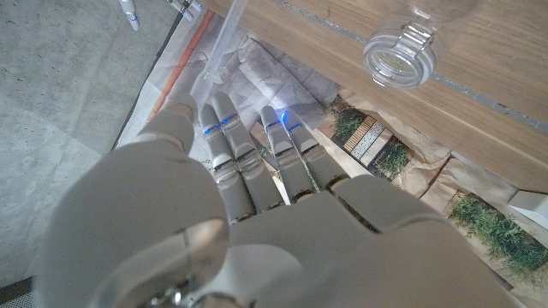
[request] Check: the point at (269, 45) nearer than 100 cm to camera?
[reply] yes
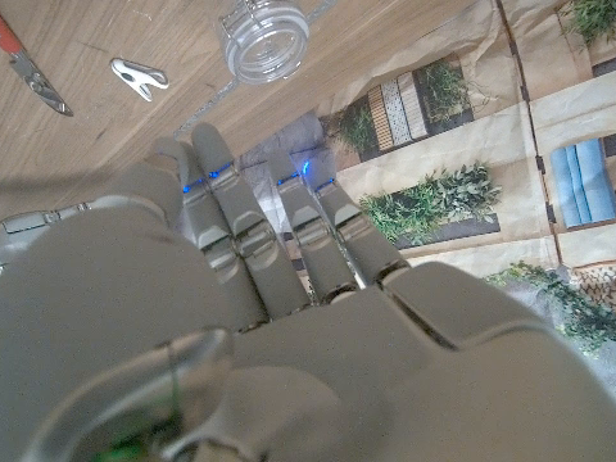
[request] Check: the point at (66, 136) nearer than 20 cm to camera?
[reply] no
